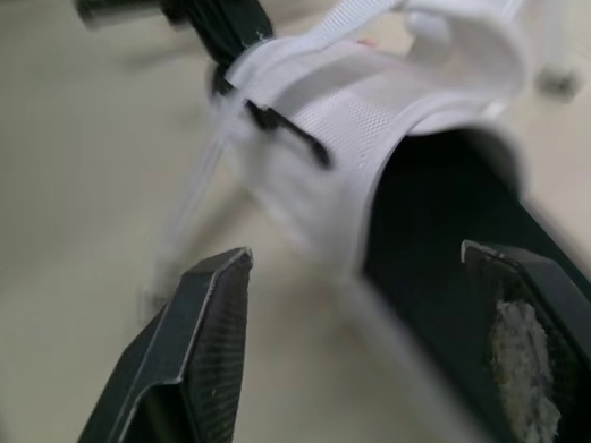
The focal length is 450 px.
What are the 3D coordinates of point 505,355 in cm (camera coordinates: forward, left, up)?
(7.8, -3.8, -2.5)

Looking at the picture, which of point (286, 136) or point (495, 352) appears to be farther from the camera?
point (286, 136)

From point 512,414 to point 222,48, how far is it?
0.640ft

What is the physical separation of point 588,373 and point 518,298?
0.019 metres

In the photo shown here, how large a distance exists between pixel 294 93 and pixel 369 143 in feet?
0.136

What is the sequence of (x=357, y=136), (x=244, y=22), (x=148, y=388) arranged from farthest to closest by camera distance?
(x=244, y=22) → (x=357, y=136) → (x=148, y=388)

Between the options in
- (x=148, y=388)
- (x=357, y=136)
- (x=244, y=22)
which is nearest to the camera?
(x=148, y=388)

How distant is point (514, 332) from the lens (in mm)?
75

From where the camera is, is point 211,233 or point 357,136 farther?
point 211,233

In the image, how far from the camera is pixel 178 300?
0.245 feet

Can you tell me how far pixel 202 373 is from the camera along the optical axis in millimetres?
67

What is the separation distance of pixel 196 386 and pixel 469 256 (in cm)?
6.5

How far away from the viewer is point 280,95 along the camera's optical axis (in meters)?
0.175

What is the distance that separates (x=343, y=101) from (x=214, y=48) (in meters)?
0.087

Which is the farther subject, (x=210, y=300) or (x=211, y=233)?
(x=211, y=233)

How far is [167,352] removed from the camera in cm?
6.5

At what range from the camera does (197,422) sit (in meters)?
0.065

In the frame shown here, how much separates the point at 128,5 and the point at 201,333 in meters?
0.217

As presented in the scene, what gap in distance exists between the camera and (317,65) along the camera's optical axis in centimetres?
17.6

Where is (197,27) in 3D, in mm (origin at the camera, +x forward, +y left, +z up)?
(221, 48, 95)

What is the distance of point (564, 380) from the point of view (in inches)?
2.41

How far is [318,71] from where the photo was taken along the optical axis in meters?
0.174

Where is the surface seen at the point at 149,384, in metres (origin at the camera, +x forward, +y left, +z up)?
(0.061, 0.020, -0.022)
